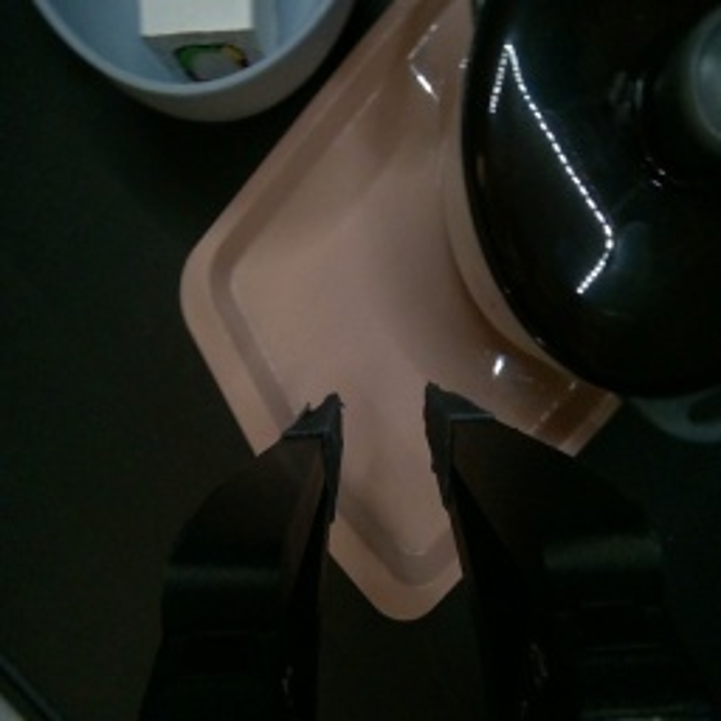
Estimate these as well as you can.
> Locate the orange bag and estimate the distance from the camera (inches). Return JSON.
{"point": null, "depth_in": null}
